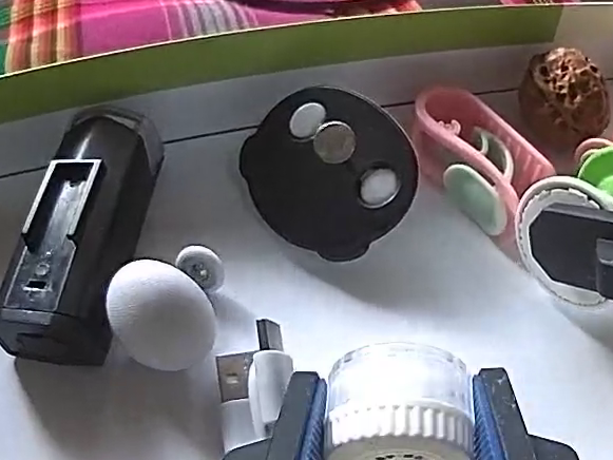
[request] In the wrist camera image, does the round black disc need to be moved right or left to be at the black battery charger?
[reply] left
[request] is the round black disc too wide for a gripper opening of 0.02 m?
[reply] yep
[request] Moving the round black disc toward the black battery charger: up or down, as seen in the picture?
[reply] down
